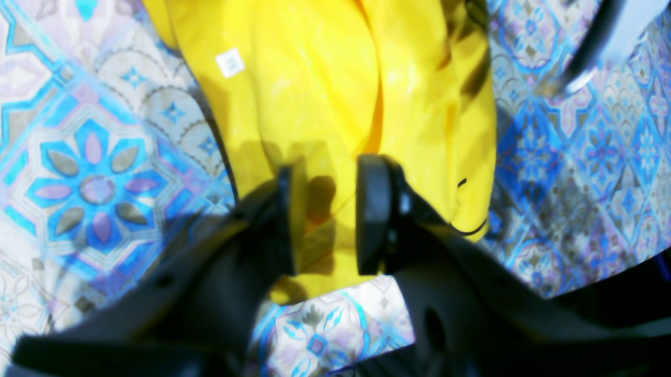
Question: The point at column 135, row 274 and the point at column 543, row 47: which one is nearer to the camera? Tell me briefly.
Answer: It looks like the point at column 135, row 274 is nearer.

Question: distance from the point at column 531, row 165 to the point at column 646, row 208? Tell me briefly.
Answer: Close to 257 millimetres.

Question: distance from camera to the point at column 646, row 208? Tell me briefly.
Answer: Around 408 millimetres.

